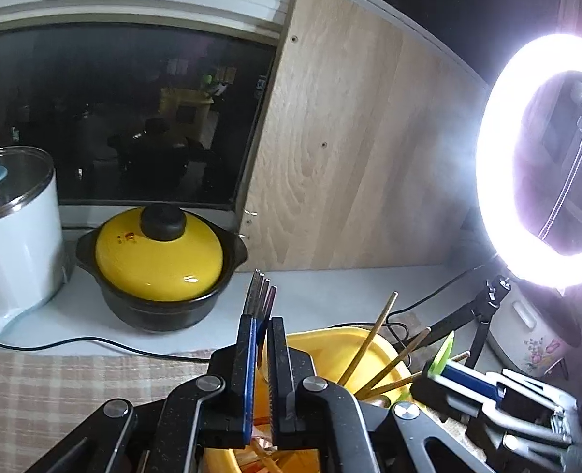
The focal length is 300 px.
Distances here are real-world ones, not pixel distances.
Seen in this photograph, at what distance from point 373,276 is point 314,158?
269mm

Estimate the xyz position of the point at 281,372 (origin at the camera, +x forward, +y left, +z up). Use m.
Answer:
(0.083, 0.002, -0.040)

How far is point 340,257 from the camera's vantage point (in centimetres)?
50.3

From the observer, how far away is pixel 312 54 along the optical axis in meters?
0.305

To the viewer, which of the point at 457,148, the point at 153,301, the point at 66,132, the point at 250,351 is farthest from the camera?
the point at 457,148

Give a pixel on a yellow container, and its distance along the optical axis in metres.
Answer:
(356, 334), 0.210 metres

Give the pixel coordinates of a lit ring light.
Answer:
(559, 162)

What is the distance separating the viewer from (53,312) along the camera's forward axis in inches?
9.97

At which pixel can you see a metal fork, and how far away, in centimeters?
[259,290], 14.5 centimeters

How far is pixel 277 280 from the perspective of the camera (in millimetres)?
446

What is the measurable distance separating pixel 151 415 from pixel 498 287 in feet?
1.097

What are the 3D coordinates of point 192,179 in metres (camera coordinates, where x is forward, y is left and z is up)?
(0.450, 0.156, 0.092)

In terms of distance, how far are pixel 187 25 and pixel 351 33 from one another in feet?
0.668

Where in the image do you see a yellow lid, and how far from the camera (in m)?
(160, 258), 0.263 m

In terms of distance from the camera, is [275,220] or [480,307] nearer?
[480,307]

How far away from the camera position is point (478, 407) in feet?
0.366

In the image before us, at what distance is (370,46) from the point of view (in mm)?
324

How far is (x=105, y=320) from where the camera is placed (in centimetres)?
27.8

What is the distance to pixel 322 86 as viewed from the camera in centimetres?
33.2

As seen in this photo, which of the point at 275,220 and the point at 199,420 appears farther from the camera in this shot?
the point at 275,220

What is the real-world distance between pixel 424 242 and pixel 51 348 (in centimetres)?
66.2
